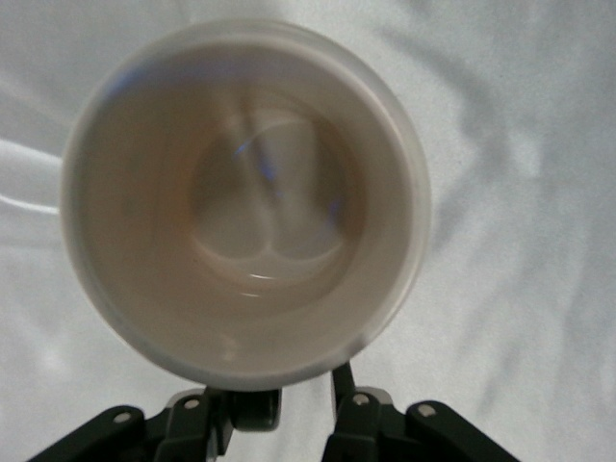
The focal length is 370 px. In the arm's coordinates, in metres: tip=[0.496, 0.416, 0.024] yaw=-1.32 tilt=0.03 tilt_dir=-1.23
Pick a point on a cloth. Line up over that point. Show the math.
Cloth: pixel (501, 332)
Going straight down, the gripper lands at: (285, 368)
Gap right in the picture ≈ 0.115 m
Gap up in the picture ≈ 0.002 m
Picture right, in the arm's axes = (cos(yaw), sin(yaw)) = (cos(-1.32), sin(-1.32)) = (0.248, -0.969)
Picture up, in the arm's axes = (-sin(yaw), cos(yaw)) = (0.969, 0.248)
Move = gap right · picture right + gap up · picture up = 0.115 · (0.248, -0.969) + 0.002 · (0.969, 0.248) = (0.030, -0.111) m
Target = tip + move = (0.496, 0.416) + (0.030, -0.111) = (0.526, 0.305) m
Distance to move = √(0.030² + (-0.111)²) = 0.115 m
Lined up already (within 0.02 m)? 0.115 ≥ 0.02, so no
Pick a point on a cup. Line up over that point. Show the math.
Cup: pixel (246, 192)
Going straight down, the gripper lands at: (285, 368)
Gap right in the picture ≈ -0.017 m
Gap up in the picture ≈ 0.078 m
Picture right, in the arm's axes = (cos(yaw), sin(yaw)) = (cos(-1.32), sin(-1.32)) = (0.248, -0.969)
Picture up, in the arm's axes = (-sin(yaw), cos(yaw)) = (0.969, 0.248)
Move = gap right · picture right + gap up · picture up = -0.017 · (0.248, -0.969) + 0.078 · (0.969, 0.248) = (0.071, 0.036) m
Target = tip + move = (0.496, 0.416) + (0.071, 0.036) = (0.567, 0.452) m
Distance to move = √(0.071² + 0.036²) = 0.080 m
Lined up already (within 0.02 m)? 0.080 ≥ 0.02, so no
